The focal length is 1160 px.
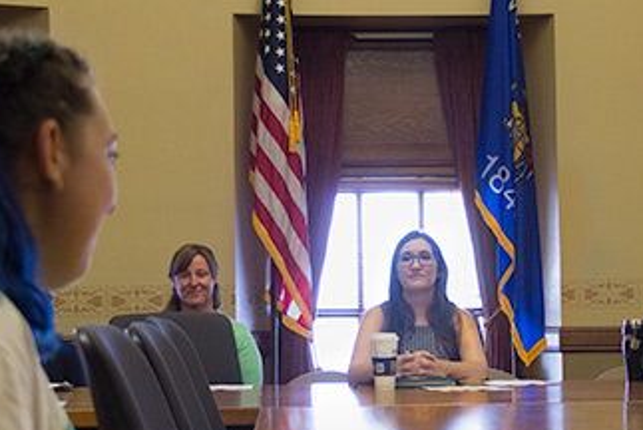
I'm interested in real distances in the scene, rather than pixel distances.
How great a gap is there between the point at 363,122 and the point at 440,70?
0.58 m

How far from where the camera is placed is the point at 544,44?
22.7 feet

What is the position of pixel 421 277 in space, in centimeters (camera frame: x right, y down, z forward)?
(42, 26, 487)

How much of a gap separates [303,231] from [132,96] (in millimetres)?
1265

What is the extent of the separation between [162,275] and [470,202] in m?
1.92

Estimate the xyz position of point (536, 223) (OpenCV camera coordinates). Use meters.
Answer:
(1.25, 0.05, 6.66)

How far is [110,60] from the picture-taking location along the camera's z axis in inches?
265

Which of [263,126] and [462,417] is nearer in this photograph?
[462,417]

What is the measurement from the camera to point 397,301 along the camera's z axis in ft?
16.3

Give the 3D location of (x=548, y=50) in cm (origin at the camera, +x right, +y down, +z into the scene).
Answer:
(135, -98, 688)

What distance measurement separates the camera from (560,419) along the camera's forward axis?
246 cm

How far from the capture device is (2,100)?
3.42 ft

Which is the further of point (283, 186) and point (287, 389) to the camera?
point (283, 186)

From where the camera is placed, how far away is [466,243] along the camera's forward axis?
23.6 feet

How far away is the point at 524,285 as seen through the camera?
21.6ft

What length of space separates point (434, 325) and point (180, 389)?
2840mm

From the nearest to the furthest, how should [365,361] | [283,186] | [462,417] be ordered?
[462,417] → [365,361] → [283,186]

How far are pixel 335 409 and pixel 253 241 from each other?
421cm

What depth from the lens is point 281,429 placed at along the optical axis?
2413 millimetres

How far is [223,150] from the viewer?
6774mm

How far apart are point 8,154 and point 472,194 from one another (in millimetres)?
6203

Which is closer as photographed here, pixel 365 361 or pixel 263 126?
pixel 365 361

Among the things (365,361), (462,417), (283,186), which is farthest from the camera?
(283,186)
